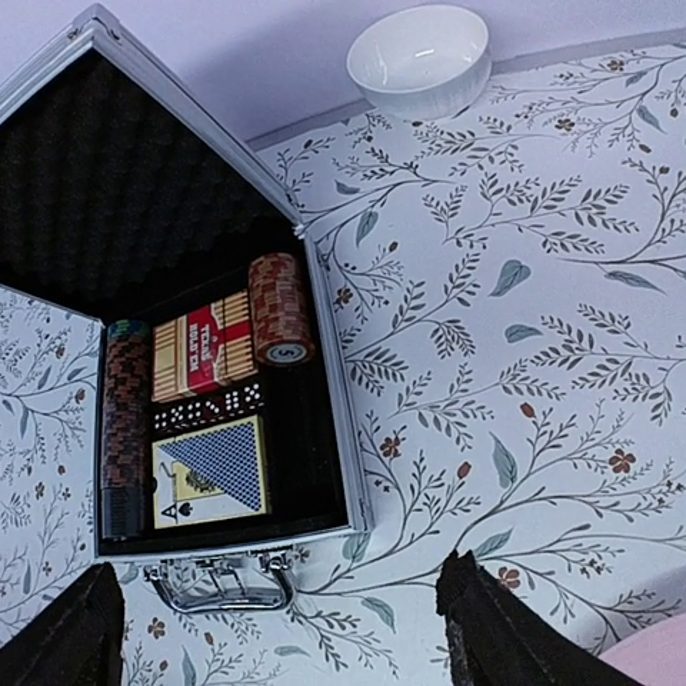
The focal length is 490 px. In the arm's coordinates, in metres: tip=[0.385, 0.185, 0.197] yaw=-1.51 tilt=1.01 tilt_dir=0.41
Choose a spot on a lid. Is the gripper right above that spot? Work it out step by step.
Lid: at (92, 179)
Where the gripper would land: (442, 567)
Error right in the picture ~ -0.130 m
Error up in the picture ~ 0.207 m
Picture right, in the arm's axes = (cos(yaw), sin(yaw)) = (cos(-1.51), sin(-1.51)) = (0.061, -0.998)
Picture up, in the arm's axes = (-sin(yaw), cos(yaw)) = (0.998, 0.061)
Move = error right * picture right + error up * picture up = -0.130 * (0.061, -0.998) + 0.207 * (0.998, 0.061) = (0.199, 0.142) m
New position = tip + move = (0.385, 0.185) + (0.199, 0.142) = (0.584, 0.327) m
Distance to move = sqrt(0.199**2 + 0.142**2) = 0.244 m
Lined up (within 0.02 m)? 0.244 >= 0.02, so no
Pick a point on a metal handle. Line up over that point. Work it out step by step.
Metal handle: at (247, 599)
Where the gripper would land: (442, 567)
Error right in the picture ~ -0.123 m
Error up in the picture ~ -0.014 m
Picture right, in the arm's axes = (cos(yaw), sin(yaw)) = (cos(-1.51), sin(-1.51)) = (0.061, -0.998)
Picture up, in the arm's axes = (-sin(yaw), cos(yaw)) = (0.998, 0.061)
Move = error right * picture right + error up * picture up = -0.123 * (0.061, -0.998) + (-0.014) * (0.998, 0.061) = (-0.021, 0.122) m
New position = tip + move = (0.385, 0.185) + (-0.021, 0.122) = (0.364, 0.307) m
Distance to move = sqrt((-0.021)**2 + 0.122**2) = 0.124 m
Lined up already (within 0.02 m)? 0.124 >= 0.02, so no
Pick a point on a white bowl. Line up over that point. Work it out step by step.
White bowl: at (419, 63)
Where the gripper would land: (442, 567)
Error right in the picture ~ 0.062 m, ignoring height (the point only appears left of the landing spot because of the viewpoint)
Error up in the picture ~ 0.375 m
Picture right, in the arm's axes = (cos(yaw), sin(yaw)) = (cos(-1.51), sin(-1.51)) = (0.061, -0.998)
Picture up, in the arm's axes = (-sin(yaw), cos(yaw)) = (0.998, 0.061)
Move = error right * picture right + error up * picture up = 0.062 * (0.061, -0.998) + 0.375 * (0.998, 0.061) = (0.378, -0.039) m
New position = tip + move = (0.385, 0.185) + (0.378, -0.039) = (0.763, 0.146) m
Distance to move = sqrt(0.378**2 + (-0.039)**2) = 0.380 m
Lined up already (within 0.02 m)? 0.380 >= 0.02, so no
